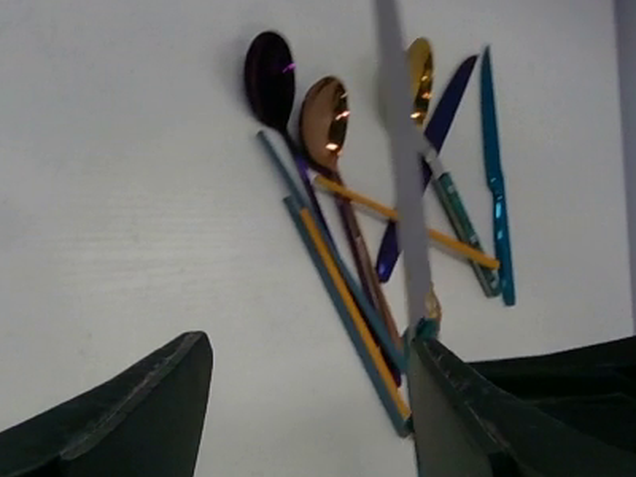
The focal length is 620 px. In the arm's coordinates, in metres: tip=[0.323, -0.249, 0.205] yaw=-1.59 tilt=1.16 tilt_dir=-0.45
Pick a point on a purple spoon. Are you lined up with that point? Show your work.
Purple spoon: pixel (269, 67)
Where the gripper would land, going straight down: (48, 341)
Offset right in the picture ≈ 0.099 m
Offset up in the picture ≈ 0.149 m
Picture right, in the arm's axes = (cos(yaw), sin(yaw)) = (cos(-1.59), sin(-1.59)) = (-0.019, -1.000)
Picture up, in the arm's axes = (-sin(yaw), cos(yaw)) = (1.000, -0.019)
Move = offset right * picture right + offset up * picture up = 0.099 * (-0.019, -1.000) + 0.149 * (1.000, -0.019) = (0.147, -0.102) m
New position = tip + move = (0.323, -0.249) + (0.147, -0.102) = (0.470, -0.351) m
Distance to move = sqrt(0.147^2 + (-0.102)^2) = 0.179 m
Lined up (within 0.02 m)? 0.179 >= 0.02, so no
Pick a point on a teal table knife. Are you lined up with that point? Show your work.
Teal table knife: pixel (492, 172)
Where the gripper would land, going straight down: (48, 341)
Offset right in the picture ≈ 0.332 m
Offset up in the picture ≈ 0.135 m
Picture right, in the arm's axes = (cos(yaw), sin(yaw)) = (cos(-1.59), sin(-1.59)) = (-0.019, -1.000)
Picture up, in the arm's axes = (-sin(yaw), cos(yaw)) = (1.000, -0.019)
Move = offset right * picture right + offset up * picture up = 0.332 * (-0.019, -1.000) + 0.135 * (1.000, -0.019) = (0.129, -0.335) m
New position = tip + move = (0.323, -0.249) + (0.129, -0.335) = (0.452, -0.584) m
Distance to move = sqrt(0.129^2 + (-0.335)^2) = 0.359 m
Lined up (within 0.02 m)? 0.359 >= 0.02, so no
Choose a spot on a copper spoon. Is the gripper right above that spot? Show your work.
Copper spoon: pixel (326, 116)
Where the gripper would land, going straight down: (48, 341)
Offset right in the picture ≈ 0.139 m
Offset up in the picture ≈ 0.130 m
Picture right, in the arm's axes = (cos(yaw), sin(yaw)) = (cos(-1.59), sin(-1.59)) = (-0.019, -1.000)
Picture up, in the arm's axes = (-sin(yaw), cos(yaw)) = (1.000, -0.019)
Move = offset right * picture right + offset up * picture up = 0.139 * (-0.019, -1.000) + 0.130 * (1.000, -0.019) = (0.127, -0.141) m
New position = tip + move = (0.323, -0.249) + (0.127, -0.141) = (0.450, -0.390) m
Distance to move = sqrt(0.127^2 + (-0.141)^2) = 0.190 m
Lined up (within 0.02 m)? 0.190 >= 0.02, so no
